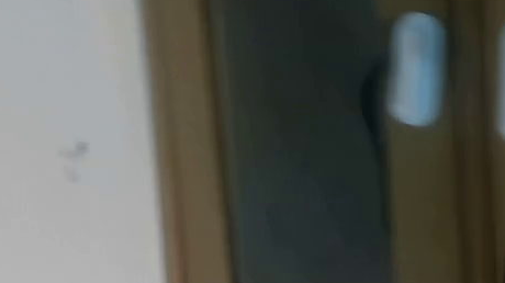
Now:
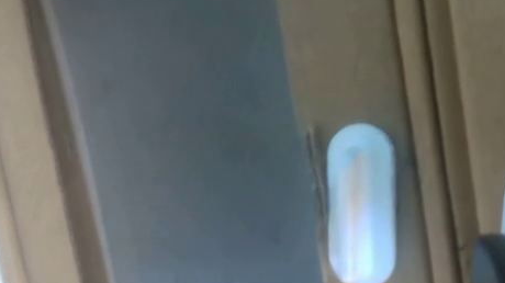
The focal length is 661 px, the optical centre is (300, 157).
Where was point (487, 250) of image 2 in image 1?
on the gripper
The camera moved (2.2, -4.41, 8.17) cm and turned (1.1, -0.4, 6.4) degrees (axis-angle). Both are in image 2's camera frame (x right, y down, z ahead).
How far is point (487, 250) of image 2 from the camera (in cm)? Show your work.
Same point in image 1: it moves with the camera, so can't triangulate
Depth by eye ≈ 11.2 cm
